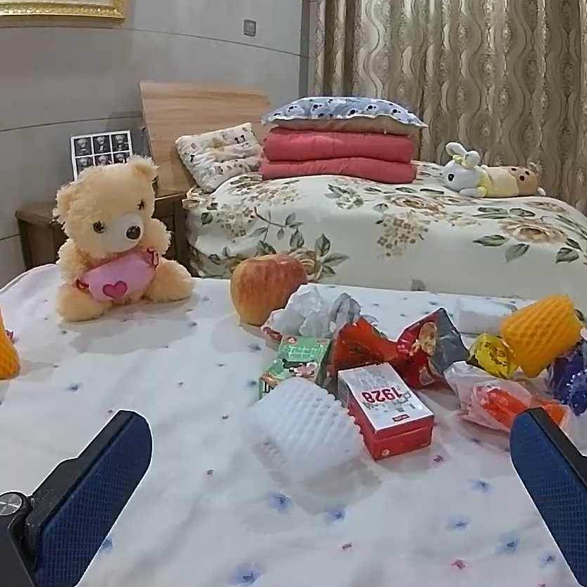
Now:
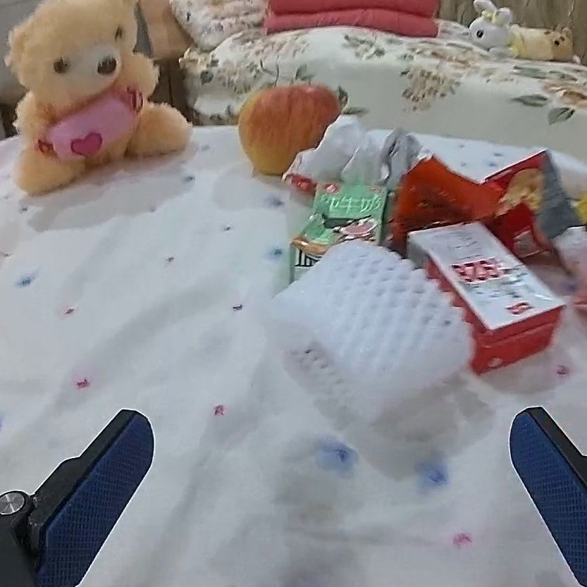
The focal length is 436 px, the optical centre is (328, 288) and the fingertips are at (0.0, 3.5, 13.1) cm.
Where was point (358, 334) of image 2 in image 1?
[293, 434]
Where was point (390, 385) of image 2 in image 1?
[310, 463]
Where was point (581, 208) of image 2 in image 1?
[473, 346]
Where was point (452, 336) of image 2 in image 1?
[345, 433]
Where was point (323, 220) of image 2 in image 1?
[282, 363]
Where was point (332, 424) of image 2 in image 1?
[278, 484]
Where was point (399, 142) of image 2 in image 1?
[343, 305]
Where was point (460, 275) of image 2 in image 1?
[366, 399]
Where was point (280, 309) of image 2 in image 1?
[250, 418]
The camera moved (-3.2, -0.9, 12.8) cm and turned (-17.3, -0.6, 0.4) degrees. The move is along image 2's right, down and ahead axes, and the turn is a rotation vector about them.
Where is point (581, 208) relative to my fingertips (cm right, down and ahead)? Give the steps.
Match in image 1: (473, 346)
Lens distortion: too large to triangulate
Estimated depth ~ 25.4 cm
Right of the camera ~ 17.0 cm
Down from the camera ~ -5.4 cm
Offset = (right, down, depth) - fingertips = (17.0, -5.4, 25.4) - (0.0, 3.5, 13.1) = (17.0, -8.9, 12.3) cm
Would the fingertips close on that exact spot? no
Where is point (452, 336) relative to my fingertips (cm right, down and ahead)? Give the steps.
Match in image 1: (345, 433)
Lens distortion: small
Without the rotation = (345, 433) rotated by (17.3, 0.6, -0.4) degrees = (349, 296)
Disparity in x = 349 - 452 = -103 px
Pixels from centre = 349 - 328 = 21 px
Depth = (focal length * move right - pixels from centre * move ahead) / disparity = (436 * (-3.2) - 21 * 12.8) / (-103) = (-1395.2 - 268.8) / (-103) = -1664 / (-103) = 16.2 cm
Right of the camera = (x - centre x) * depth / focal length = (452 - 328) * 16.2 / 436 = 4.6 cm
Down from the camera = (y - centre y) * depth / focal length = (336 - 288) * 16.2 / 436 = 1.8 cm
Offset = (right, down, depth) - fingertips = (4.6, 1.8, 16.2) - (0.0, 3.5, 13.1) = (4.6, -1.7, 3.1) cm
Would the fingertips close on that exact spot? no
